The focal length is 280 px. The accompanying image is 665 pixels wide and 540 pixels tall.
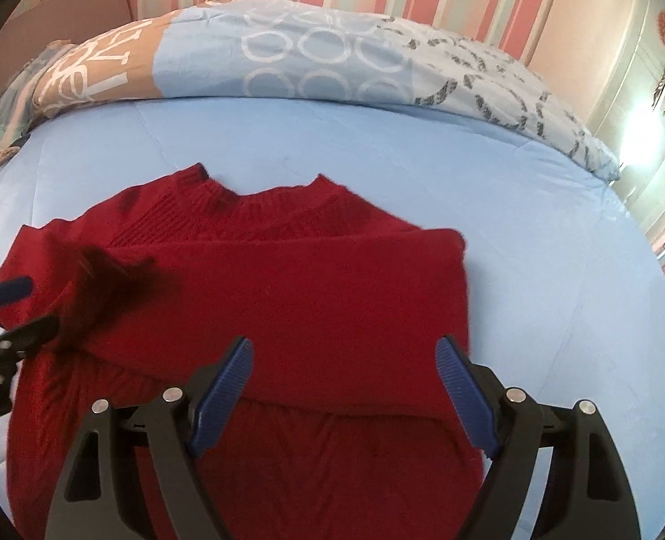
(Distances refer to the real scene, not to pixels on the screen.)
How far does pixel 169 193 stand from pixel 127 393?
7.48 inches

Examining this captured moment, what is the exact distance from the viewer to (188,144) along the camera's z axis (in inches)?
12.53

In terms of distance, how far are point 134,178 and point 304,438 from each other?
341 mm

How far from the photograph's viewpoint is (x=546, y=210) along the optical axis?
0.336 m

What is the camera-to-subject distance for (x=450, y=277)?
199mm

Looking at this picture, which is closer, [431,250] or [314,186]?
[431,250]

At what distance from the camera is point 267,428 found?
149 mm

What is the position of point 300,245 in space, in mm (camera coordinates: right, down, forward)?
(-24, -19, 211)

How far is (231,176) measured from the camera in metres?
0.286

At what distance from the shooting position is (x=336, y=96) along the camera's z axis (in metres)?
0.416

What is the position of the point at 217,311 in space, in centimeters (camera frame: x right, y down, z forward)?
(-7.9, 2.9, 18.0)

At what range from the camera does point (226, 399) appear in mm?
83

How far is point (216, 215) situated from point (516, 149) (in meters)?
0.550

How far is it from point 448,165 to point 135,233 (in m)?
0.393

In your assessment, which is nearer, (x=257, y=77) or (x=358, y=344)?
(x=358, y=344)

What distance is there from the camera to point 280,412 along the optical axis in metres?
0.156

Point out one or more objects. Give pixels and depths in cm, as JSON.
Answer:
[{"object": "blue bed", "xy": [545, 258], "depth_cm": 27.9}, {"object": "patterned blanket", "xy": [333, 64], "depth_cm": 37.2}, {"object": "red sweater", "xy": [297, 294], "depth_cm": 18.8}]

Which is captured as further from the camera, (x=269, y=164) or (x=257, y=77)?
(x=257, y=77)
